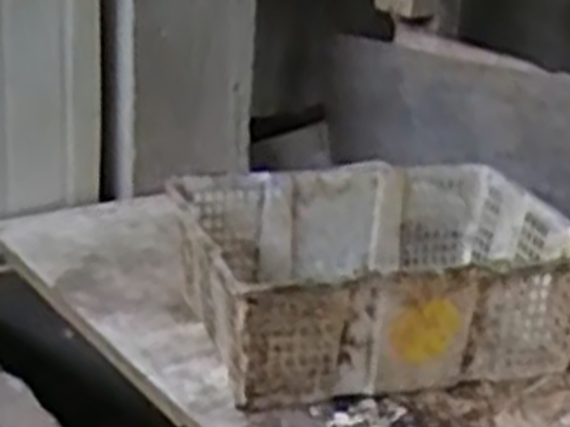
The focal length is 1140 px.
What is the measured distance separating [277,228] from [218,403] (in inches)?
12.66

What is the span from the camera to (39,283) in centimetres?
154.1

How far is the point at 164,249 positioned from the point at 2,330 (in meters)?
0.272

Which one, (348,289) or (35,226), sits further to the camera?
(35,226)

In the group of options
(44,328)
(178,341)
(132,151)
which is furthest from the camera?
(132,151)

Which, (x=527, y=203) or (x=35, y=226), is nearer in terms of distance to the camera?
(x=527, y=203)

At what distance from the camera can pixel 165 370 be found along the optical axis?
1.359 metres

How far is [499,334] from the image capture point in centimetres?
133.5

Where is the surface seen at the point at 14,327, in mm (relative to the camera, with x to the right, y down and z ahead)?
(-402, 170, 1702)

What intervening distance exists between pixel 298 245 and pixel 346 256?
0.076 m

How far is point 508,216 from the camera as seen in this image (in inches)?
61.50

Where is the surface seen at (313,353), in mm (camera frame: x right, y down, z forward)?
(32, 155, 1257)

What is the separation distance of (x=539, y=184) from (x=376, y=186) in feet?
1.466

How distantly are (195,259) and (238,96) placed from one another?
621 mm

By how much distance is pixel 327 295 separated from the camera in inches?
48.71

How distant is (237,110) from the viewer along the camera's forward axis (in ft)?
6.612

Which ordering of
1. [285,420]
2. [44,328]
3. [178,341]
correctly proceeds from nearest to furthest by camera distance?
[285,420] < [178,341] < [44,328]

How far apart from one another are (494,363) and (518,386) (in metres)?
0.040

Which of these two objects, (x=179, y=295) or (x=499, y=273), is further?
(x=179, y=295)

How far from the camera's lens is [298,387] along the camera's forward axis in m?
1.271

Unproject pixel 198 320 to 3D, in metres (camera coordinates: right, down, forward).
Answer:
(-0.110, 0.137, 1.463)

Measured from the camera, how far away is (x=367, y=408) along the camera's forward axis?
1.287 metres

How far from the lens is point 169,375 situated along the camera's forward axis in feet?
4.428
